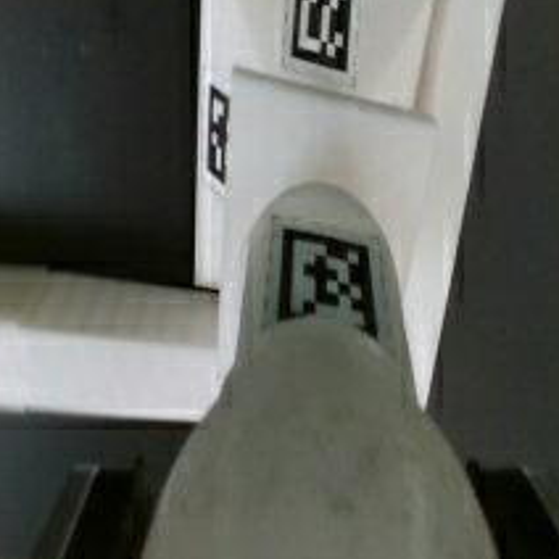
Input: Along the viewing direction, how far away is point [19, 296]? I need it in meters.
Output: 0.162 meters
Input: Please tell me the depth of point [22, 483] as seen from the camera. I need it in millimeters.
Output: 210 millimeters
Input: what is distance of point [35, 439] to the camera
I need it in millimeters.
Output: 205 millimeters
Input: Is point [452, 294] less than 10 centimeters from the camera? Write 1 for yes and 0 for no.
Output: 0
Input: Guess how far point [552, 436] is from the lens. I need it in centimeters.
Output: 23.7 centimeters
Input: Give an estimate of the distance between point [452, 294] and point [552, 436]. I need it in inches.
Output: 3.5 inches
